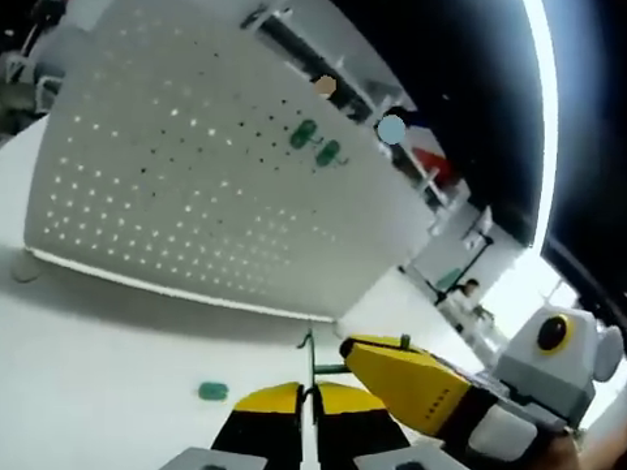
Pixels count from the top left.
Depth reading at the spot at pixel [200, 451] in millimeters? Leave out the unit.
50
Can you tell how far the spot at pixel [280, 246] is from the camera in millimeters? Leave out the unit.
454
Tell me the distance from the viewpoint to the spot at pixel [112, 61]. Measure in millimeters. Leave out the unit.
185
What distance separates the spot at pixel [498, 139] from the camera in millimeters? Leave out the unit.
2933
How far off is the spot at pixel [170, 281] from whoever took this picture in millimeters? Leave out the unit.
387
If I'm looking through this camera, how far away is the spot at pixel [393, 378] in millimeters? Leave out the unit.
85
